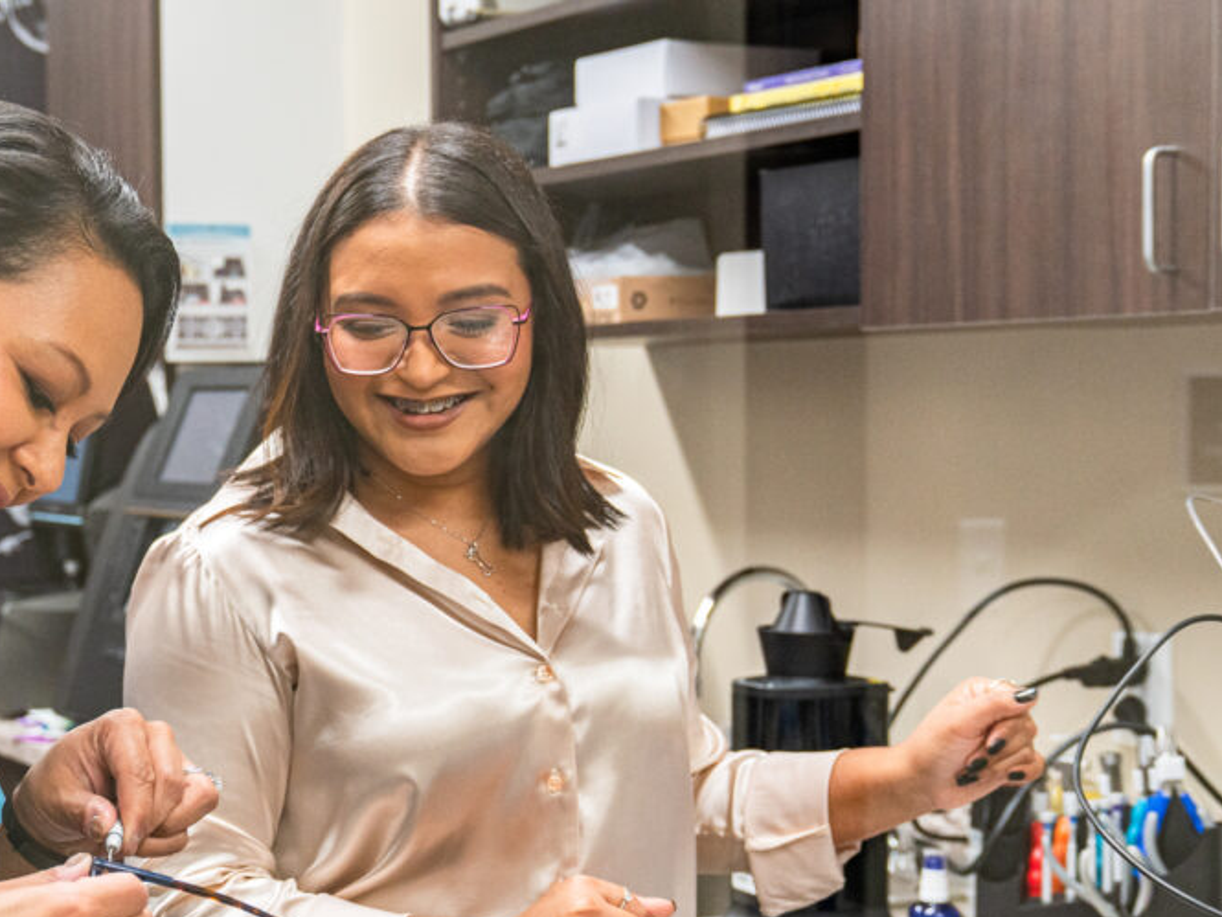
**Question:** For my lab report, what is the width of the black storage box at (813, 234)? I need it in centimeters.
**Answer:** Just about 13.0 cm.

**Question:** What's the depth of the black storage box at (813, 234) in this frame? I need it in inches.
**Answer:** 143.5 in, roughly.

